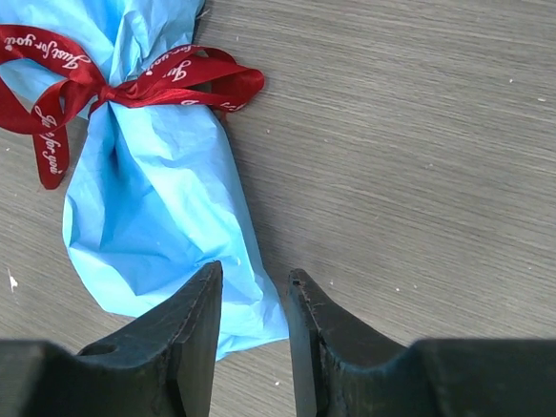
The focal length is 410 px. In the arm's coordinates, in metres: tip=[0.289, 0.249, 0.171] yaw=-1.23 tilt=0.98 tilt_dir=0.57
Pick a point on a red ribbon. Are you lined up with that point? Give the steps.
Red ribbon: at (4, 43)
Spot straight below the gripper: (328, 267)
Gap right in the image ≈ -0.208 m
Gap up in the image ≈ 0.155 m
Image right, in the arm's axes = (cos(yaw), sin(yaw)) = (cos(-1.23), sin(-1.23)) = (0.334, -0.942)
Image up, in the arm's axes = (-sin(yaw), cos(yaw)) = (0.942, 0.334)
Move = gap right · image right + gap up · image up = -0.208 · (0.334, -0.942) + 0.155 · (0.942, 0.334) = (0.077, 0.248) m
New position = tip + move = (0.289, 0.249) + (0.077, 0.248) = (0.366, 0.497) m
Length of the move = √(0.077² + 0.248²) = 0.260 m
Lined up (within 0.02 m)? 0.260 ≥ 0.02, so no
